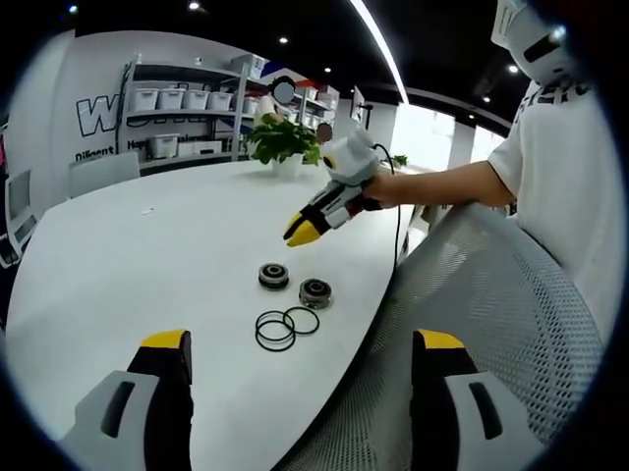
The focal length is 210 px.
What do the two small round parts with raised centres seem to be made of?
Metal, by the look of them
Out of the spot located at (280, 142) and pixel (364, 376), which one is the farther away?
spot located at (280, 142)
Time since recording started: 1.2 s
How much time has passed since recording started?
1.2 s have passed since recording started.
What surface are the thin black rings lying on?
A smooth white tabletop
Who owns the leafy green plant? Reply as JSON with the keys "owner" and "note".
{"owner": null, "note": "The photo can't show who owns the plant."}
